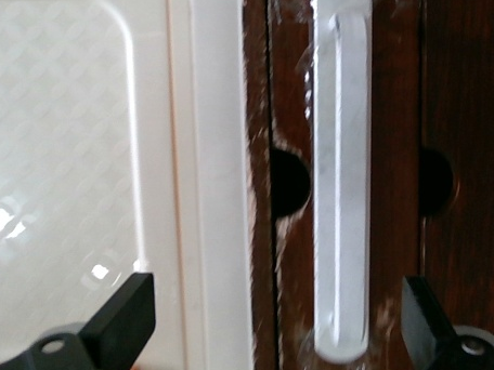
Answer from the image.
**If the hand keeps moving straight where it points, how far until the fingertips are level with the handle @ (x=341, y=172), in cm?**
5.8 cm along the approach axis.

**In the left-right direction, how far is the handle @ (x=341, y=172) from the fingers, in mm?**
Looks like 31 mm to the right.

